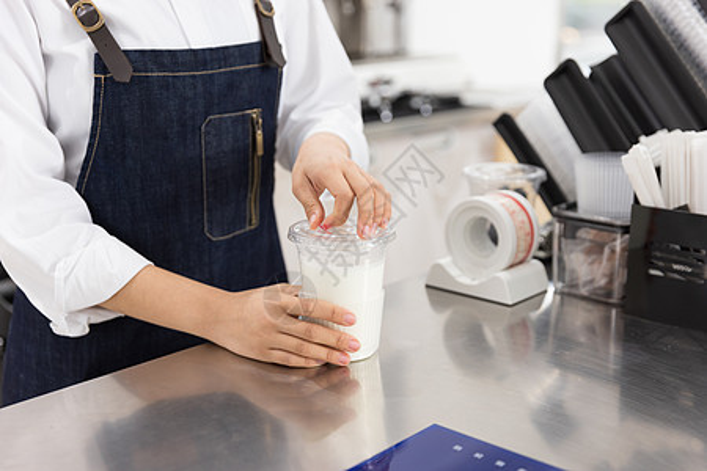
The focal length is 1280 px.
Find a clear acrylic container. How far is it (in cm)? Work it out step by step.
Position in the image: (589, 255)
Edge pixels: (567, 204), (610, 302)
Apparent size = sqrt((610 - 567)**2 + (302 - 204)**2) = 107 px
True size ~ 11.6 cm
Distance = focal length * true size / apparent size = 1280 * 11.6 / 107 = 138.8 cm
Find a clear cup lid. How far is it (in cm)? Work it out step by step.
Position in the image: (340, 237)
Edge pixels: (288, 234), (393, 239)
Apparent size = sqrt((393 - 288)**2 + (239 - 234)**2) = 105 px
True size ~ 9.7 cm
Distance = focal length * true size / apparent size = 1280 * 9.7 / 105 = 118.2 cm
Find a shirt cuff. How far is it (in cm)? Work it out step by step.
Position in the image: (91, 284)
Edge pixels: (54, 332), (124, 244)
Apparent size = sqrt((124 - 54)**2 + (332 - 244)**2) = 112 px
True size ~ 10.6 cm
Distance = focal length * true size / apparent size = 1280 * 10.6 / 112 = 121.1 cm
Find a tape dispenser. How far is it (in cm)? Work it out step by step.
Position in the image: (492, 250)
Edge pixels: (478, 297), (508, 190)
Apparent size = sqrt((508 - 478)**2 + (297 - 190)**2) = 111 px
True size ~ 12.1 cm
Distance = focal length * true size / apparent size = 1280 * 12.1 / 111 = 139.5 cm
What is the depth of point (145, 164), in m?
1.34
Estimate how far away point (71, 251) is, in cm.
119.9
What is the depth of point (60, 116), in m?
1.29
